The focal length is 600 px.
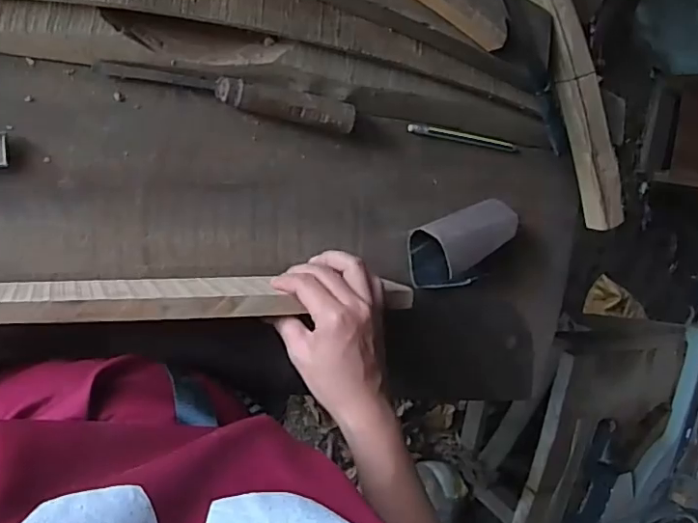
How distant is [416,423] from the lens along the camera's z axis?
5.262 feet

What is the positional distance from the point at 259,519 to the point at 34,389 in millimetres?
201

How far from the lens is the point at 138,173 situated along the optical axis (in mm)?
446

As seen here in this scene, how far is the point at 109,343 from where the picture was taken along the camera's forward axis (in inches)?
18.13

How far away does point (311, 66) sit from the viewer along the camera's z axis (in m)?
0.482

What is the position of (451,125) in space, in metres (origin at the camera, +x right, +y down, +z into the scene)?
(0.105, -0.128, 0.562)

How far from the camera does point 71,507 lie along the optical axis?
199mm

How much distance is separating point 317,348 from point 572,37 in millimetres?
406

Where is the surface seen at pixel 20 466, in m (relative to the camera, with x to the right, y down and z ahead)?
(-0.137, 0.092, 0.217)

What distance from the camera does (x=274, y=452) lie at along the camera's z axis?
30.8 centimetres

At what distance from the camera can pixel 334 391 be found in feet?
1.363

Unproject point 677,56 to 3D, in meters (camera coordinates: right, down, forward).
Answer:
(1.378, -0.764, 2.008)

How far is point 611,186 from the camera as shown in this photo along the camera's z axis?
1.959 ft

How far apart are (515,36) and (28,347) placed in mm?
505

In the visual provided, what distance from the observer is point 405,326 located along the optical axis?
1.957 ft
